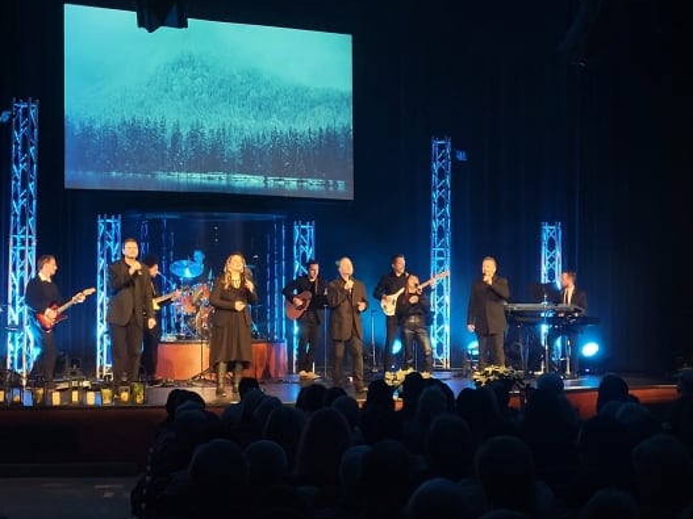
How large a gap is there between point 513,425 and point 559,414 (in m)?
0.27

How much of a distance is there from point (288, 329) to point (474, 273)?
10.3ft

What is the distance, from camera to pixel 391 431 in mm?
5632

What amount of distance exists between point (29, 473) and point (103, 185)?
5.28 m

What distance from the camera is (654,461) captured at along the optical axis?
373cm

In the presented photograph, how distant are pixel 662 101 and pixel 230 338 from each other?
8589 millimetres

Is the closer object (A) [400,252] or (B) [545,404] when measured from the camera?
(B) [545,404]

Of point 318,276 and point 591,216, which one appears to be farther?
point 591,216

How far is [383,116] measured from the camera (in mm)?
17192

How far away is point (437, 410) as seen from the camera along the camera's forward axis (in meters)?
6.07

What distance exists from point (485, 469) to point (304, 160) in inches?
492

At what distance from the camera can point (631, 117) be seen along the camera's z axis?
16927 mm

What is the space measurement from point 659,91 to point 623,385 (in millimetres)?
10902

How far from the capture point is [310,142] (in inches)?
631

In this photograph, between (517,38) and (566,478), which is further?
(517,38)

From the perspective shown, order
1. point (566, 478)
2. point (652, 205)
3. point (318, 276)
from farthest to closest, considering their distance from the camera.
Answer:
point (652, 205), point (318, 276), point (566, 478)

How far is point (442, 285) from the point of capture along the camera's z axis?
640 inches

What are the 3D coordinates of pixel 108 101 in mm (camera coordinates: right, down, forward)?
(-3248, -2154, 15020)

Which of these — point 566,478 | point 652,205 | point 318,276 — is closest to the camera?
point 566,478

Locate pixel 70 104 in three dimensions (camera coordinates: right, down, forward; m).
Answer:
(-3.73, -2.09, 14.86)

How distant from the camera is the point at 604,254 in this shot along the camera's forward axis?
17011mm

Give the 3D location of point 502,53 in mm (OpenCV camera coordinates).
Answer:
(2480, -3271, 17205)

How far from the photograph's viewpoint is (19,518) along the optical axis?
8.51 m
